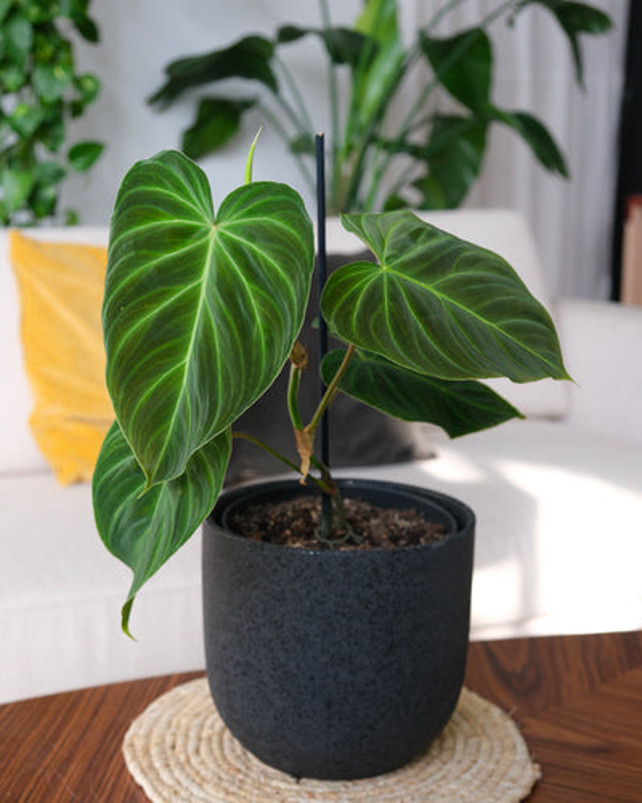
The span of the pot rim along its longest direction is 179 mm.
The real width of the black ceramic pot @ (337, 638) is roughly 191 mm.
